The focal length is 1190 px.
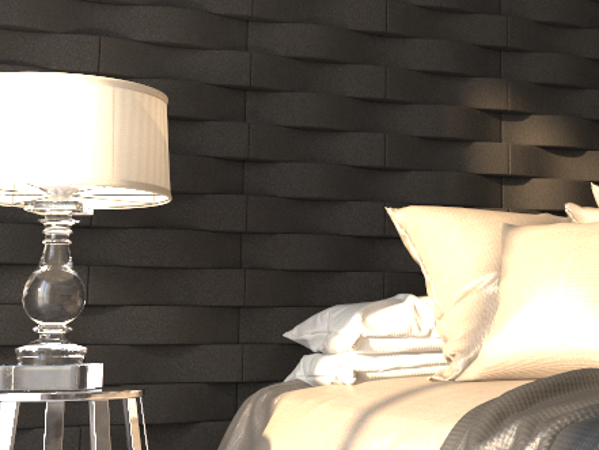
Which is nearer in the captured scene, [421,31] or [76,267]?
[76,267]

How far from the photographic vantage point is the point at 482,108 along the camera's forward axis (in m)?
3.57

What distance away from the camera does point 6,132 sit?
2499mm

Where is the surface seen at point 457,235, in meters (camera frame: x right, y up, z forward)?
(0.38, -0.03, 2.90)

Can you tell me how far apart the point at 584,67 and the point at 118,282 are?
1574 millimetres

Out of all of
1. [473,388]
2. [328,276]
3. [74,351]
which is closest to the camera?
[473,388]

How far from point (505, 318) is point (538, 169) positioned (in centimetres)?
120

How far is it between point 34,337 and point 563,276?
1.37 meters

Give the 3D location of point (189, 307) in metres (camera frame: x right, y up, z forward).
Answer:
(-0.28, -0.21, 3.24)

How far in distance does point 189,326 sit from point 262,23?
87cm

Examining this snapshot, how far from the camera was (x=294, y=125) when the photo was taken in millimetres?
3382

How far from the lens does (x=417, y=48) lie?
11.6ft

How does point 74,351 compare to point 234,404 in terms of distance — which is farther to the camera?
point 234,404

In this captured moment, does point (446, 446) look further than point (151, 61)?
No

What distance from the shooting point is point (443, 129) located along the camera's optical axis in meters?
3.51

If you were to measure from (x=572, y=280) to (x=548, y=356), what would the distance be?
0.17 m

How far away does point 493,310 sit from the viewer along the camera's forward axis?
2725 millimetres

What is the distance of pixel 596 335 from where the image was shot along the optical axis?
2381 millimetres

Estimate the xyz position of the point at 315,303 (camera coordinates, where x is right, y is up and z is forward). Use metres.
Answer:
(0.05, -0.22, 3.38)

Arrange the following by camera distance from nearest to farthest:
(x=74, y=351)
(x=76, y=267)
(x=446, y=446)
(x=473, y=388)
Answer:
(x=446, y=446)
(x=473, y=388)
(x=74, y=351)
(x=76, y=267)

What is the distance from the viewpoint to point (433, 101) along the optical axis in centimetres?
355

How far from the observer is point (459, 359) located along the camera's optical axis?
2.68 metres

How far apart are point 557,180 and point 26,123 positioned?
5.68ft
